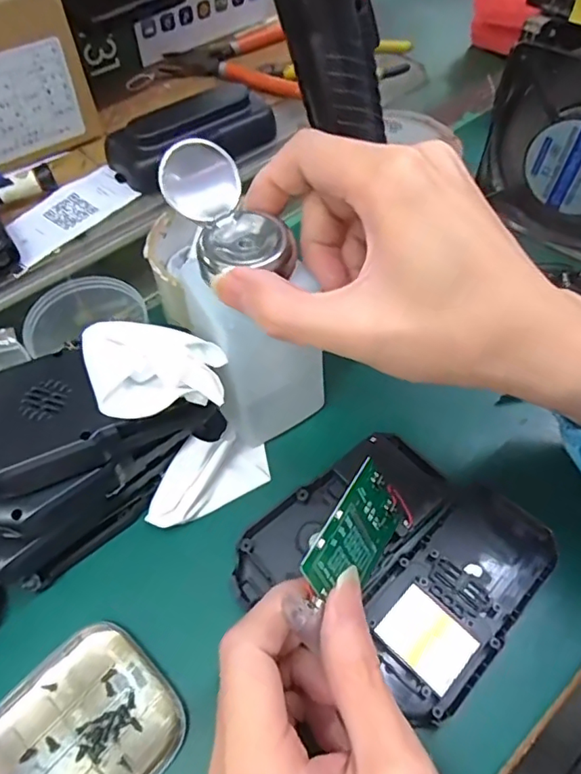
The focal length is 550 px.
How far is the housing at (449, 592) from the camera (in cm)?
25.9
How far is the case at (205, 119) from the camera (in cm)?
34.6
